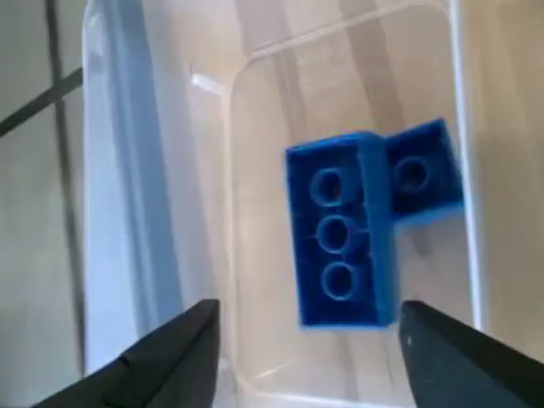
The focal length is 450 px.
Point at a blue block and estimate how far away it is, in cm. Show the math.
Location: (360, 267)
Opposite edges: (335, 137), (347, 327)
Size in the image = √((347 − 335)² + (327 − 137)²) = 190 px
True size ≈ 6.5 cm
Distance = focal length × true size / size in the image = 450 × 6.5 / 190 = 15.4 cm
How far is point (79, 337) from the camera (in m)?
1.668
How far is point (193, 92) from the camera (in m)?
0.232
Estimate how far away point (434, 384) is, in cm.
8.9
